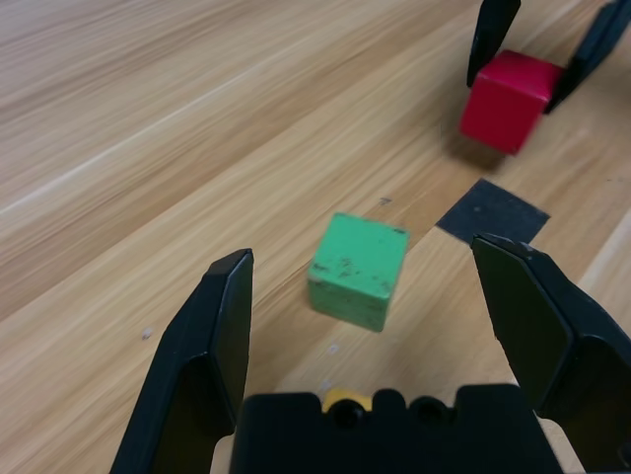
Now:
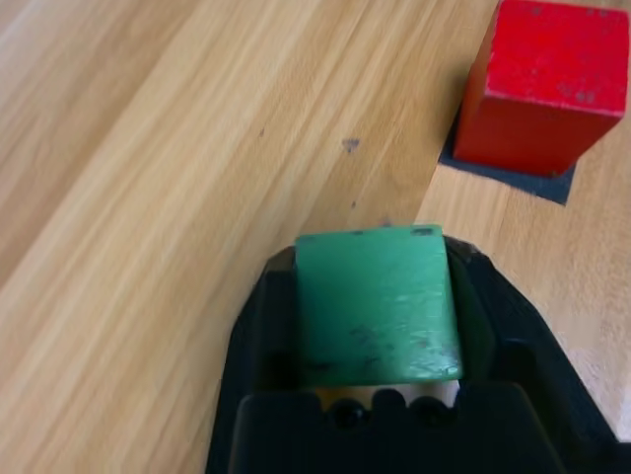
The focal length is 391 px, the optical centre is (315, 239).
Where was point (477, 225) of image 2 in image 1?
[447, 265]
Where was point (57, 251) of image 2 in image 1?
[196, 205]
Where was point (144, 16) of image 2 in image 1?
[288, 103]
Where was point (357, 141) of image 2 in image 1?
[389, 200]
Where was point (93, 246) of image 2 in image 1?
[216, 208]
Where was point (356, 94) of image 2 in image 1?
[398, 176]
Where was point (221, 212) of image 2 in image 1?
[295, 213]
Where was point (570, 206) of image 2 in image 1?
hidden
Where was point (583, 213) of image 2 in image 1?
hidden
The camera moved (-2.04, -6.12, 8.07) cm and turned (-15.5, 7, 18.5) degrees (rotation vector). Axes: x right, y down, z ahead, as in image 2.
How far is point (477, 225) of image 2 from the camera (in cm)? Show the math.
Same point in image 1: (447, 265)
Lens distortion: small
Corrected for the turn = (447, 265) rotated by (15.5, -7, -18.5) degrees = (384, 125)
Parallax in y = 125 - 225 = -100 px
Pixels from centre = 125 - 239 = -114 px
Depth = (focal length × move down - pixels from centre × move ahead) / parallax = (391 × (-6.12) - (-114) × 8.07) / (-100) = (-2392.92 - (-919.98)) / (-100) = -1472.94 / (-100) = 14.7 cm
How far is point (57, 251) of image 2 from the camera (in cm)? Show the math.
Same point in image 1: (196, 205)
Lens distortion: small
Corrected for the turn = (196, 205) rotated by (15.5, -7, -18.5) degrees = (111, 144)
Parallax in y = 144 - 251 = -107 px
Pixels from centre = 144 - 239 = -95 px
Depth = (focal length × move down - pixels from centre × move ahead) / parallax = (391 × (-6.12) - (-95) × 8.07) / (-107) = (-2392.92 - (-766.65)) / (-107) = -1626.27 / (-107) = 15.2 cm
